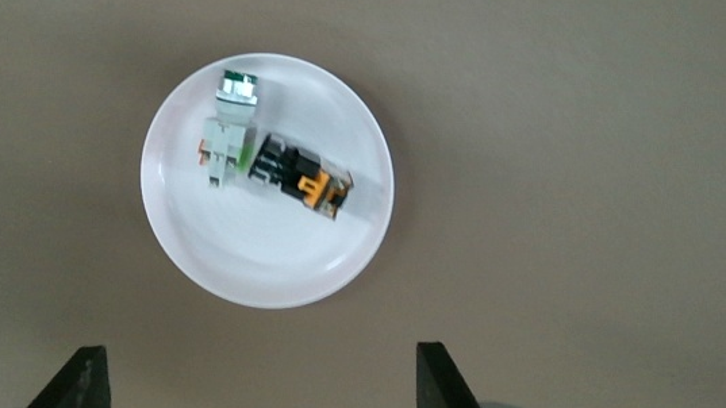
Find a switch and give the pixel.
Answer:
<230, 135>
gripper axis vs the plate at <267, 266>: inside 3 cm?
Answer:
No.
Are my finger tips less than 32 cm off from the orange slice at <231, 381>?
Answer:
Orange slice not found.
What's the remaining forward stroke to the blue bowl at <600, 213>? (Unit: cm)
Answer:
Not visible.
